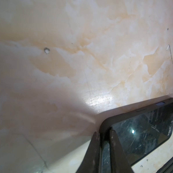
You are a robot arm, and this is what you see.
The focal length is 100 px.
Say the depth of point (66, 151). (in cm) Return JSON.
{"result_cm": 9.6}
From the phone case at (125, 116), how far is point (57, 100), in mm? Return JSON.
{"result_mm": 71}
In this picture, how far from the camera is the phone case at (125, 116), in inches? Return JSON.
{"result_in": 4.0}
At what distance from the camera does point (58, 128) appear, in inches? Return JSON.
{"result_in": 3.4}
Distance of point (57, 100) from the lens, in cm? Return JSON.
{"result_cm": 8.1}
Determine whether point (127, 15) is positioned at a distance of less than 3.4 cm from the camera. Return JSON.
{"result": false}
